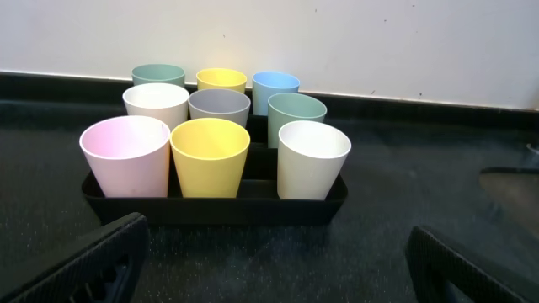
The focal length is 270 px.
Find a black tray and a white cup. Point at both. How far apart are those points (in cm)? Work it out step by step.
Black tray: pixel (211, 211), depth ~ 26.1 cm
White cup: pixel (312, 158), depth ~ 24.8 cm
Gap in the image plane ~ 10.6 cm
Depth gap = 26.1 - 24.8 = 1.3 cm
Straight-line distance = sqrt(gap in the image plane**2 + depth gap**2) = sqrt(10.6**2 + 1.3**2) = 10.7 cm
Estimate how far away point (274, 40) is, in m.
0.443
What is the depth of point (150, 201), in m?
0.245
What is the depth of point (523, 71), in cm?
52.8
